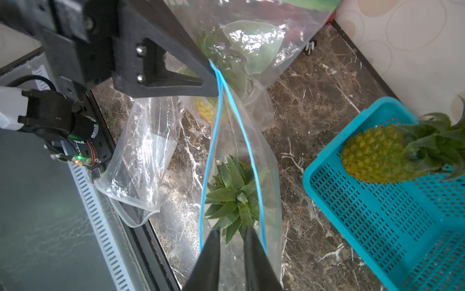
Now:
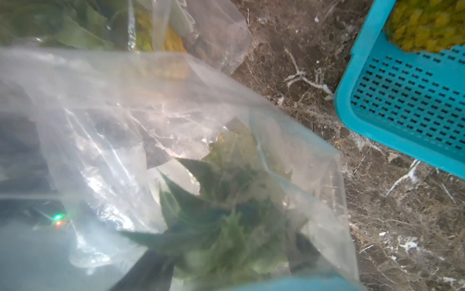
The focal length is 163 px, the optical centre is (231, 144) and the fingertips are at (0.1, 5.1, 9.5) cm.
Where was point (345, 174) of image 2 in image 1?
[297, 232]
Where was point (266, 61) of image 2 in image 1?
[275, 137]
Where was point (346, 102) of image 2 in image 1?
[307, 176]
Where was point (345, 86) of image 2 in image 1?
[309, 168]
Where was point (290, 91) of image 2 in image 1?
[282, 161]
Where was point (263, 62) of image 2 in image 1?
[273, 137]
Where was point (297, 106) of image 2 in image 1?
[283, 172]
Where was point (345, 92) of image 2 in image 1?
[308, 171]
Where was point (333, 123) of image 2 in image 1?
[300, 194]
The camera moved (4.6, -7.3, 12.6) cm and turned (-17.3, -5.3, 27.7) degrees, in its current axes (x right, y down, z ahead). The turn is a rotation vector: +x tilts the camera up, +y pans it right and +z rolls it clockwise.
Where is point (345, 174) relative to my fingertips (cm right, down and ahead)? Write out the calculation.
In image 1: (297, 232)
Lens distortion: small, but non-square pixels can throw off triangulation
Depth by eye ~ 28.0 cm
Right of the camera ~ 19.6 cm
Down from the camera ~ 4.8 cm
From the fingertips = (right, down, depth) - fingertips = (19.6, 4.8, 28.0) - (0.1, 5.1, 9.5) = (19.5, -0.3, 18.5) cm
Would the fingertips close on that exact spot? no
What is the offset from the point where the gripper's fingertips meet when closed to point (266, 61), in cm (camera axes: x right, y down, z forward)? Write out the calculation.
In image 1: (275, 137)
Lens distortion: small
Corrected for the turn = (275, 137) rotated by (17.3, 5.3, -27.7) degrees = (274, 60)
Shift in x = 274 - 266 = 8 px, too small to triangulate
Depth by eye ~ 26.7 cm
Right of the camera ~ 5.8 cm
Down from the camera ~ -12.7 cm
From the fingertips = (right, down, depth) - fingertips = (5.8, -12.7, 26.7) - (0.1, 5.1, 9.5) = (5.7, -17.8, 17.2) cm
Would the fingertips close on that exact spot? no
